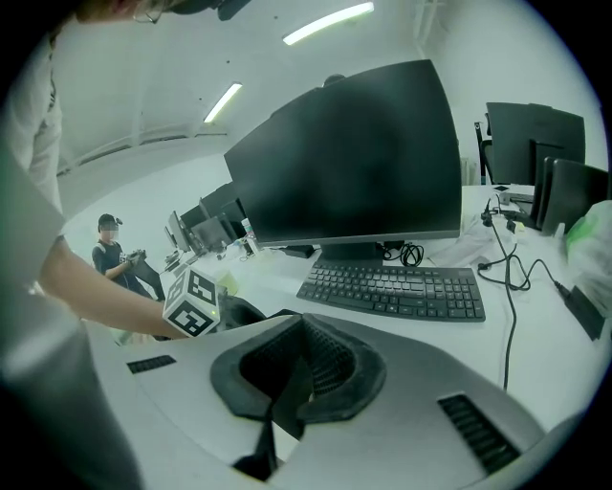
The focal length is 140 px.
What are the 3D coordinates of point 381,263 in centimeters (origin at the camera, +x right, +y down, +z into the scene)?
(21.5, 5.7, 37.5)

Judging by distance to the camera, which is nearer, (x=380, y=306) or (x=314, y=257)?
(x=380, y=306)

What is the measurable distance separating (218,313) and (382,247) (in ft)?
1.478

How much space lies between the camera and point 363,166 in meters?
0.232

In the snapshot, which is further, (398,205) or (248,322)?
(248,322)

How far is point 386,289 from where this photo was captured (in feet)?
0.929

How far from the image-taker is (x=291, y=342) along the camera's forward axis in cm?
8.1

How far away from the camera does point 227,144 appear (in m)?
3.535

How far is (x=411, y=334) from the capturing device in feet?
0.657

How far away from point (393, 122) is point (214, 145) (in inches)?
190.44

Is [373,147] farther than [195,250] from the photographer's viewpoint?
No

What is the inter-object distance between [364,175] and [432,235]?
176mm

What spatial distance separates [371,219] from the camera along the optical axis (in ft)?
0.896

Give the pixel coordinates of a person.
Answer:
[109,251]

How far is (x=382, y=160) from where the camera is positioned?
212 millimetres

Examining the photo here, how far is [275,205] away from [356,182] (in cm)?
21.0

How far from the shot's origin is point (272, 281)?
0.496 metres

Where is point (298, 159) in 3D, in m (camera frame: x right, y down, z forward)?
(-0.012, -0.178, 0.280)
